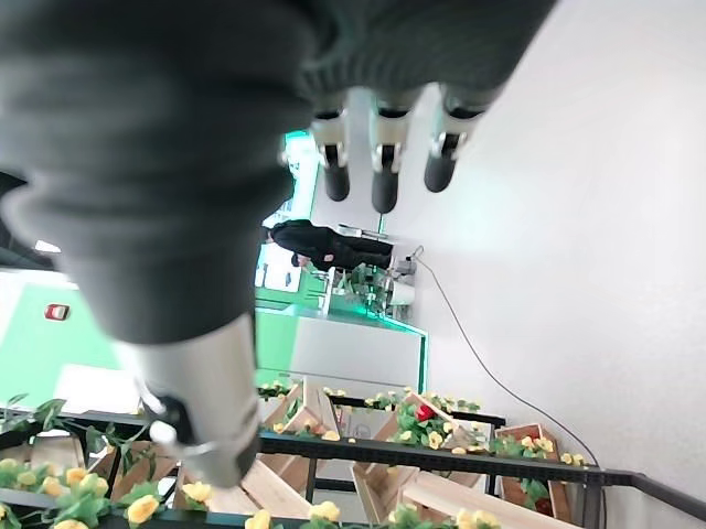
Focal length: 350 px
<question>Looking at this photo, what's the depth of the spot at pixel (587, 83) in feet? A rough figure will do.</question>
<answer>5 ft</answer>
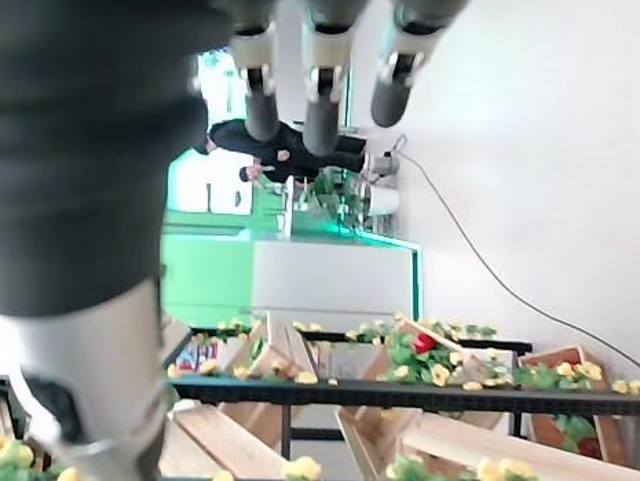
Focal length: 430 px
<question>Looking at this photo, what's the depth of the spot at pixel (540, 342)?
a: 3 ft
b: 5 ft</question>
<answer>b</answer>
